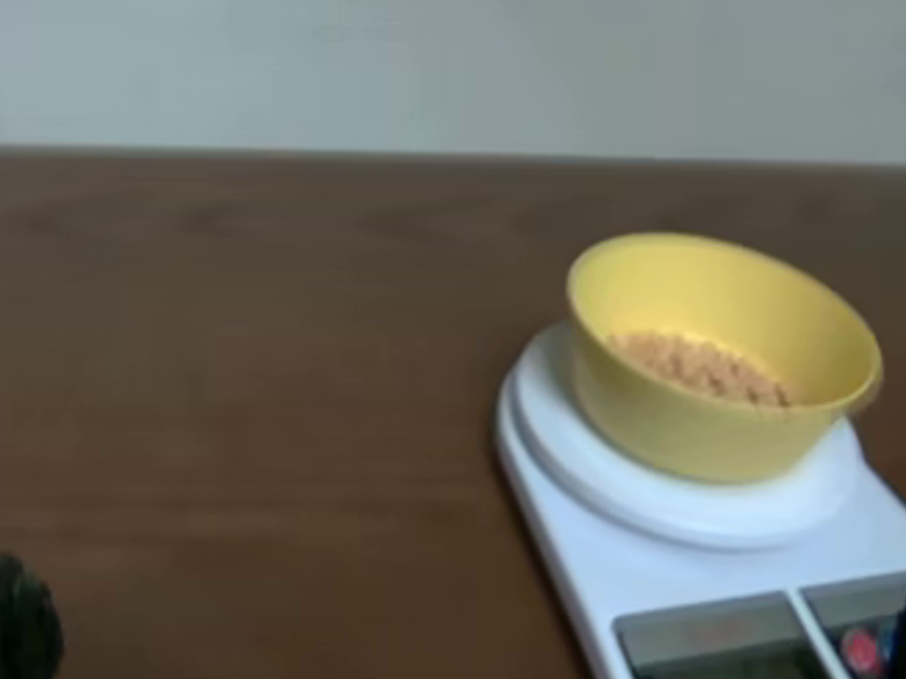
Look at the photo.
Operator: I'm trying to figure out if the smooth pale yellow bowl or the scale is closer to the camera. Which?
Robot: The nearer to the camera, of the smooth pale yellow bowl and the scale, is the scale.
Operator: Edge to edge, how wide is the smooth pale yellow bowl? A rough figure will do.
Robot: The smooth pale yellow bowl has a width of 11 cm.
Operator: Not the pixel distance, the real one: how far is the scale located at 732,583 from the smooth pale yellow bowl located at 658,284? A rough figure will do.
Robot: A string stretched from the scale located at 732,583 to the smooth pale yellow bowl located at 658,284 would measure 13 cm.
